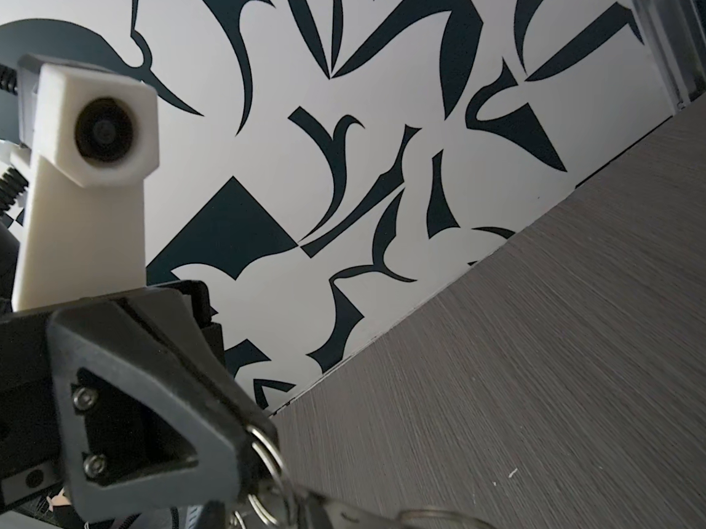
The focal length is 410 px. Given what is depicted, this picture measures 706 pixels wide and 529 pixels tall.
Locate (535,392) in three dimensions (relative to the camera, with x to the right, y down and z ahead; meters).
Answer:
(0.163, 0.114, 0.427)

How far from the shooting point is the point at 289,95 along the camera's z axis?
1.682ft

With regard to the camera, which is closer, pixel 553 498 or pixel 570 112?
pixel 553 498

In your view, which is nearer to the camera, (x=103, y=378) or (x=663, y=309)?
(x=103, y=378)

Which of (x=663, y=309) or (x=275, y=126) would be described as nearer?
(x=663, y=309)

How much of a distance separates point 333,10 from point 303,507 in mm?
512

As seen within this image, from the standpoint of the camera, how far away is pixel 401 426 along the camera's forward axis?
19.18 inches

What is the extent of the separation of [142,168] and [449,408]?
0.416 meters

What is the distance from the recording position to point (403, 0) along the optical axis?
500 millimetres

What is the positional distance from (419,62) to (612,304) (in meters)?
0.320

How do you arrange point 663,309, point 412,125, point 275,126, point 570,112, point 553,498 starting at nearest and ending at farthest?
1. point 553,498
2. point 663,309
3. point 275,126
4. point 412,125
5. point 570,112

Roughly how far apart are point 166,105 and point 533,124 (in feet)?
1.533

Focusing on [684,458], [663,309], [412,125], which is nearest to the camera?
[684,458]

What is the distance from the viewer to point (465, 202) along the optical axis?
628mm

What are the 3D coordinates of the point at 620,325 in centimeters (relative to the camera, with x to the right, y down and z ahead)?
(22.9, 5.2, 42.5)

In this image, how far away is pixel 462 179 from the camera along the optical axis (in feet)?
2.009

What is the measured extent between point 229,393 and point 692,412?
37.3cm

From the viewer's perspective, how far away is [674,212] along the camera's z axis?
0.473 m

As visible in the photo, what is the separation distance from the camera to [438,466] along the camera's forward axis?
430 mm

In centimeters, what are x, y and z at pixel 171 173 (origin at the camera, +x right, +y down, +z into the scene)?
(-24.4, -11.4, 51.7)

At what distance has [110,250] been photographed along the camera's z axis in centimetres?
14.2

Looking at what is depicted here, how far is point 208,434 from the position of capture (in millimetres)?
93

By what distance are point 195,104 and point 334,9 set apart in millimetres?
190
